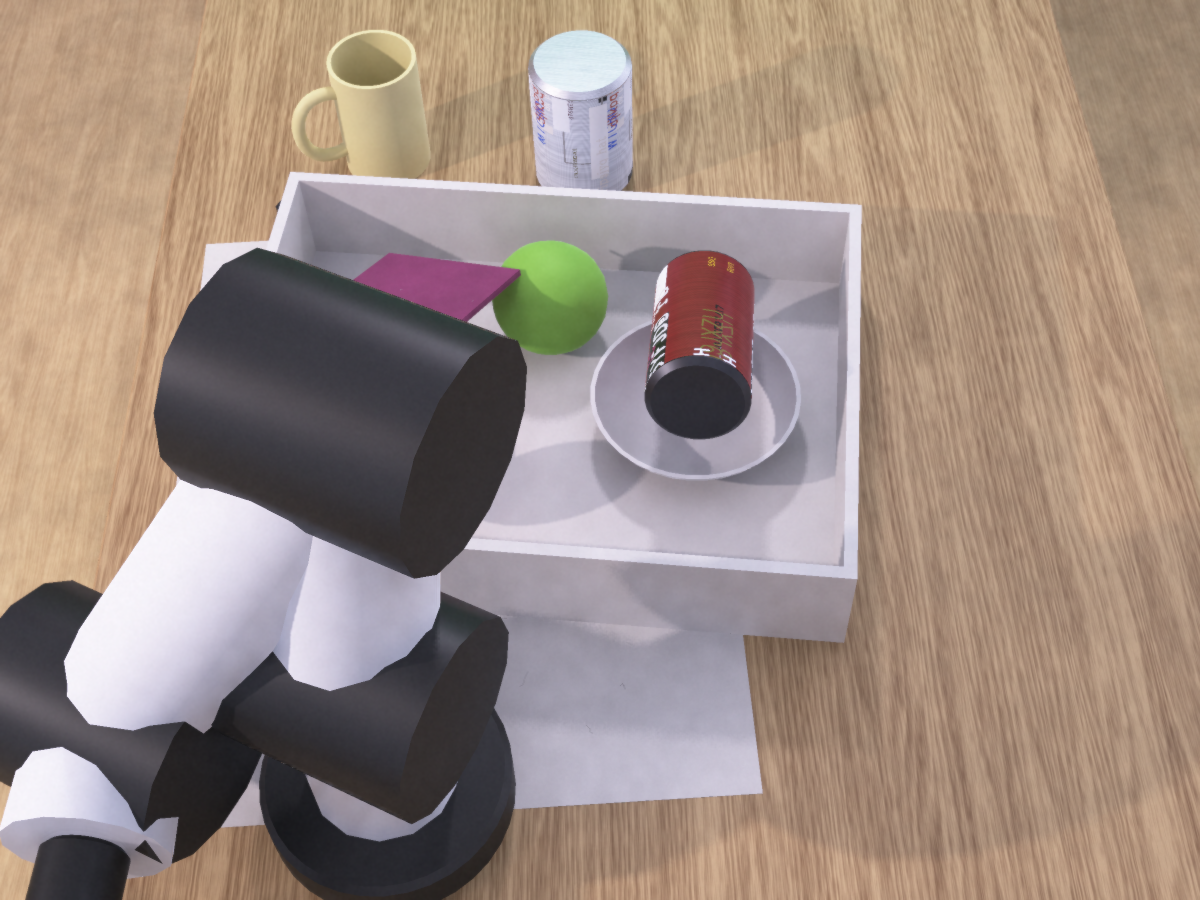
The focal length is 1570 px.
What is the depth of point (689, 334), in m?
0.960
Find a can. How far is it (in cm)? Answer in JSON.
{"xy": [701, 346], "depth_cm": 94.9}
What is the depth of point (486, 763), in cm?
88.1
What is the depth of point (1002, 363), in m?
1.086
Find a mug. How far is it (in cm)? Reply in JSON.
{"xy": [372, 112], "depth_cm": 114.1}
